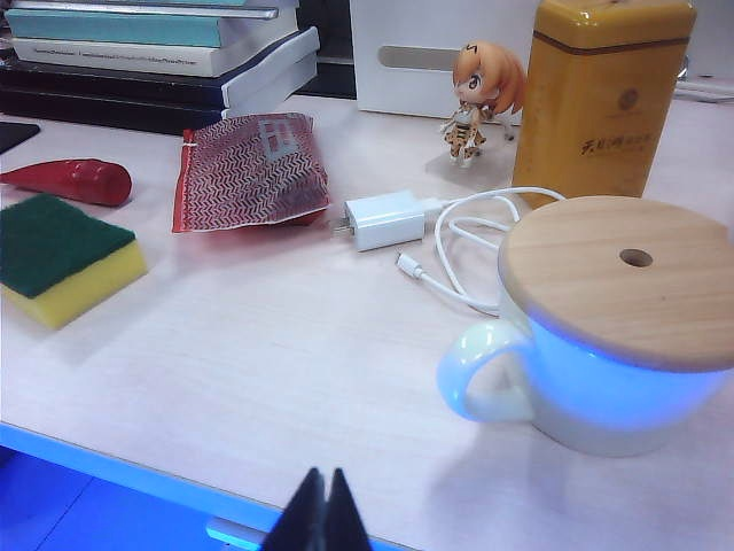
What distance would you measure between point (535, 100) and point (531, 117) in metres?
0.012

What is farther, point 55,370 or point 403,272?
point 403,272

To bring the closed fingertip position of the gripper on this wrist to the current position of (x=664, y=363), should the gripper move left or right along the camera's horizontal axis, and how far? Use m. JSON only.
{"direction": "right", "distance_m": 0.103}

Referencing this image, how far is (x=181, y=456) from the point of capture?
236 mm

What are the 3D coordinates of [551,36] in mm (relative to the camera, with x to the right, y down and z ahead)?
(111, -149, 328)

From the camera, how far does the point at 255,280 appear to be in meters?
0.333

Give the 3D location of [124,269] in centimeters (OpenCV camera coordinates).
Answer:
(-15.6, -0.3, 32.9)

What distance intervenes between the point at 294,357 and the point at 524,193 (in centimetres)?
22.0

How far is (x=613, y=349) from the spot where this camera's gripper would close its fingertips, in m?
0.118

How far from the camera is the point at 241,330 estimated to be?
0.298 m

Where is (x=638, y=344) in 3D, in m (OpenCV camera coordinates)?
(0.087, 0.023, 0.171)

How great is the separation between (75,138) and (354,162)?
290mm

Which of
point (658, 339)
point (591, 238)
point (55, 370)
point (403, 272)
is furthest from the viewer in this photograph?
point (403, 272)

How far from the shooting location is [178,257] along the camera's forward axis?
0.356m

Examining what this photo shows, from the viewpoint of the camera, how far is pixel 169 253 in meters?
0.360

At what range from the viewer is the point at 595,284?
19.5 centimetres

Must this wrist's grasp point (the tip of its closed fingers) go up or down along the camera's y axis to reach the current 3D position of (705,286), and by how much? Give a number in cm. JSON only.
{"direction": "up", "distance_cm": 3.3}

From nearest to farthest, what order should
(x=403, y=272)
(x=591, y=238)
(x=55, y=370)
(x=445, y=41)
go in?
(x=591, y=238) < (x=55, y=370) < (x=403, y=272) < (x=445, y=41)

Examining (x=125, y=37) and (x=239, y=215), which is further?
(x=125, y=37)

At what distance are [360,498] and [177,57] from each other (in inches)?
17.95

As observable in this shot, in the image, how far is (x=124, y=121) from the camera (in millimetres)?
531

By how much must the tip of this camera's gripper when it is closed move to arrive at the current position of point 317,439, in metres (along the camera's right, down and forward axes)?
(-0.017, 0.039, 0.145)

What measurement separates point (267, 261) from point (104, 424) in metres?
0.140

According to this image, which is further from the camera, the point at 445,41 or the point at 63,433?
the point at 445,41

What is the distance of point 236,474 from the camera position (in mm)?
228

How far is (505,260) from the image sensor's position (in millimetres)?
211

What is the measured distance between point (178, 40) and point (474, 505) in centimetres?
49.3
